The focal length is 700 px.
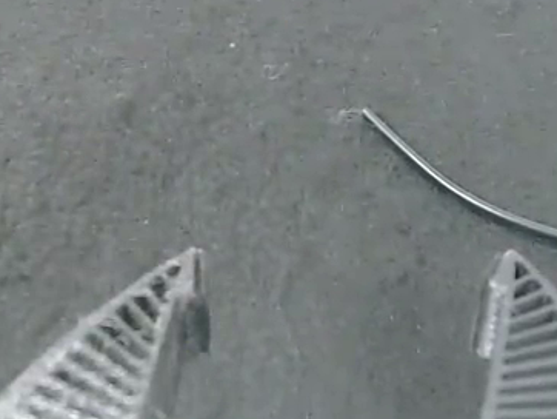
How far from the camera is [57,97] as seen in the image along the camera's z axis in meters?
0.236

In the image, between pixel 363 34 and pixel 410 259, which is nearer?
pixel 410 259

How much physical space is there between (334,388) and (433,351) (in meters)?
0.028

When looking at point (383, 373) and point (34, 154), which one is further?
point (34, 154)

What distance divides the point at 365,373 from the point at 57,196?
0.108 metres

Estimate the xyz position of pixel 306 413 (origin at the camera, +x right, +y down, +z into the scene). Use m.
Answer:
(0.007, 0.052, 0.181)

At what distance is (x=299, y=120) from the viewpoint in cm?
22.3

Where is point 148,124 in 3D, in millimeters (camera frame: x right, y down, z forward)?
(-43, -28, 228)

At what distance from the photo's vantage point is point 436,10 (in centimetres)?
24.0

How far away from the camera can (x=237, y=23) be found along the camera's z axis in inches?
9.62

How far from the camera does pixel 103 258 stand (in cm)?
20.6

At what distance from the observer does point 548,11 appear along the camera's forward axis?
235 mm

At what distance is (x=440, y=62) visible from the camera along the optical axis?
230 mm

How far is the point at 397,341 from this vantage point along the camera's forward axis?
188mm

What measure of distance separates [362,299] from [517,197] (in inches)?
2.18

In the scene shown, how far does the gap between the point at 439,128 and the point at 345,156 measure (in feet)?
0.101

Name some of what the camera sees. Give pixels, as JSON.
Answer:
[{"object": "thin black cord", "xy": [513, 219]}]

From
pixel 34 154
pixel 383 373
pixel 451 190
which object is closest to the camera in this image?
pixel 383 373
